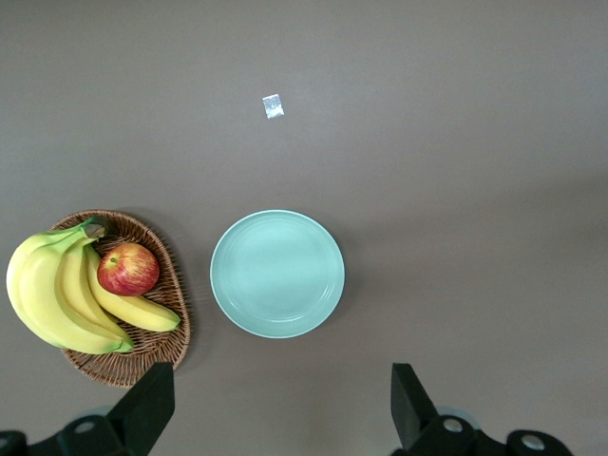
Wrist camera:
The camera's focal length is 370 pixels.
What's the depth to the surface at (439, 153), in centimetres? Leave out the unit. 53.5
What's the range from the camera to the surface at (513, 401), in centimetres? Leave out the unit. 61.2
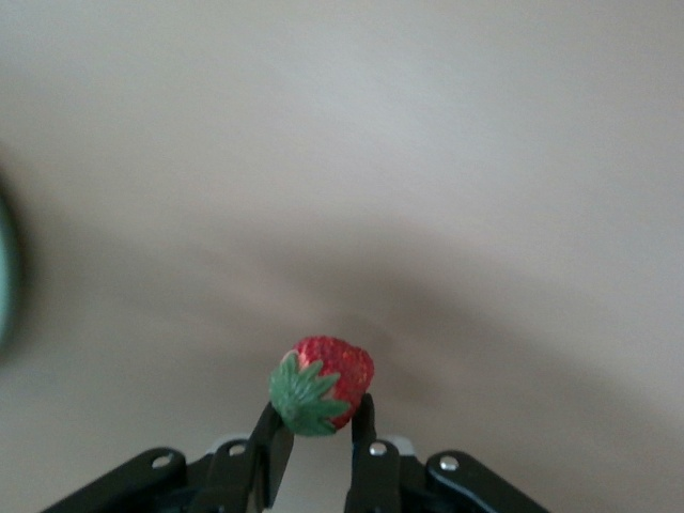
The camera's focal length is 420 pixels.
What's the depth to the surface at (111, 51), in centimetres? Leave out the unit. 22.1
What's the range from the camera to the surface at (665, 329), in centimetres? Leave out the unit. 21.5
